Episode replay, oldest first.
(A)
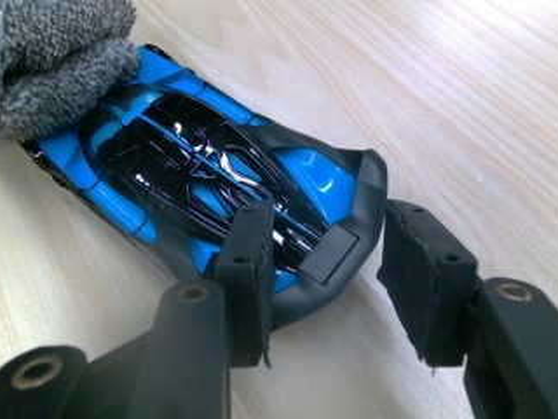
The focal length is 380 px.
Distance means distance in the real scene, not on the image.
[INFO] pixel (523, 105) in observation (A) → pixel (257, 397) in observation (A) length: 16.3 cm.
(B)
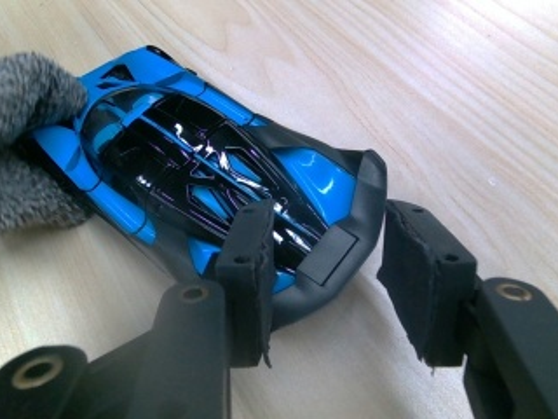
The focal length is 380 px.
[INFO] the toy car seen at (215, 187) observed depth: 11.6 cm.
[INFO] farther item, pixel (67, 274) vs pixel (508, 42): Pixel (508, 42).
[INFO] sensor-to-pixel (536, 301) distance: 6.2 cm.
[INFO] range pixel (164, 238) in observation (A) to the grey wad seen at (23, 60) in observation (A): 7.7 cm.
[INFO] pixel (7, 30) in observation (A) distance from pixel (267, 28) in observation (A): 11.8 cm.
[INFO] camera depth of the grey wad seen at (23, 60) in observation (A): 12.7 cm.
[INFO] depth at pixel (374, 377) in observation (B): 11.6 cm.
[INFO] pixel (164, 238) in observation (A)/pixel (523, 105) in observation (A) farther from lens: Pixel (523, 105) in observation (A).
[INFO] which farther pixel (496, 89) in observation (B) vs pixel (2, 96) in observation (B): Pixel (496, 89) in observation (B).
